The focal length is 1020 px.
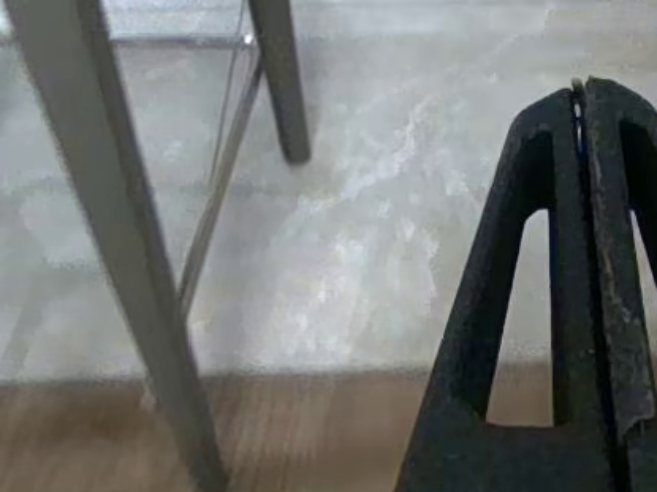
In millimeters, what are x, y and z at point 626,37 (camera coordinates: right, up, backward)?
(393, 276, -1290)

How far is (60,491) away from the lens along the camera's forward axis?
0.94 metres

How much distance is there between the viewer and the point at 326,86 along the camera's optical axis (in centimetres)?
127.0

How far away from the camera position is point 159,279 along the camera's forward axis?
0.72 metres

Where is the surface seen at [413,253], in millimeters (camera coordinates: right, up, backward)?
(93, -7, -1076)

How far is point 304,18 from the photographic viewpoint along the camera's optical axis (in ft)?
4.47

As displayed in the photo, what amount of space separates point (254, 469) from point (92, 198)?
361 mm

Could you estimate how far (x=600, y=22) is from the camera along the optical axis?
1.31 meters

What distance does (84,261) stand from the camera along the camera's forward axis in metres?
1.11

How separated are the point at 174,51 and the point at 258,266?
39.0 centimetres

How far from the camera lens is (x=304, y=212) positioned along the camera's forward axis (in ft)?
3.71

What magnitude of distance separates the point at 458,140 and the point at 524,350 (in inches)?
11.94

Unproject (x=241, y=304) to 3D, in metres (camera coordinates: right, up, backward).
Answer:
(-0.081, -0.056, -1.055)

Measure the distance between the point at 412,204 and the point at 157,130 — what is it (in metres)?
0.33

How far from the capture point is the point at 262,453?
944mm

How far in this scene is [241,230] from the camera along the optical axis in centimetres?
112.5
